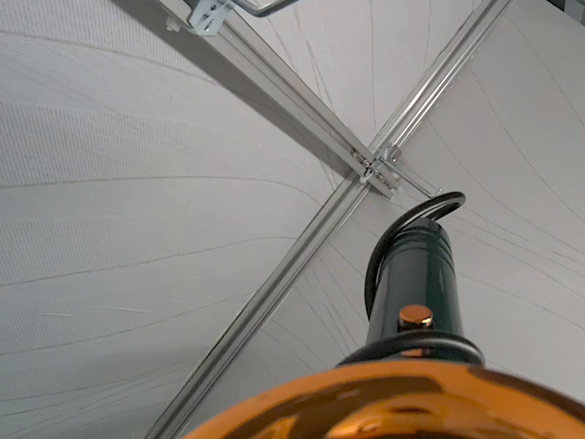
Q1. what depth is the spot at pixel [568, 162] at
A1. 71.8 centimetres

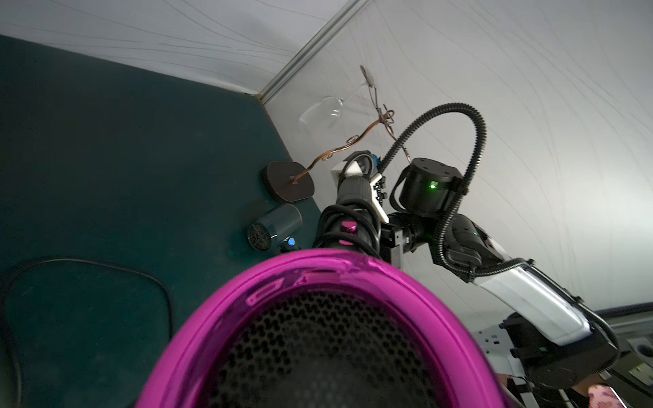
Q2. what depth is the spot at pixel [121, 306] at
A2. 27.6 centimetres

